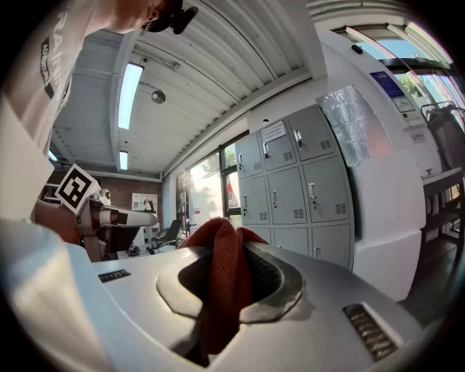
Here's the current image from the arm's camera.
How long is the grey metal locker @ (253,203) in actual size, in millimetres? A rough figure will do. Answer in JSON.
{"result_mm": 409}
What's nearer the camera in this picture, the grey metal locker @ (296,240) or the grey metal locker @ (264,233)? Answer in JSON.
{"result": "grey metal locker @ (296,240)"}
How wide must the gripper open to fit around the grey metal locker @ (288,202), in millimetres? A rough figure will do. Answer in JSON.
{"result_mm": 249}
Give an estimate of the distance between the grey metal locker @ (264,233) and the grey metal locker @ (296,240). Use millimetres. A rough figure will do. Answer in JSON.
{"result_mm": 263}
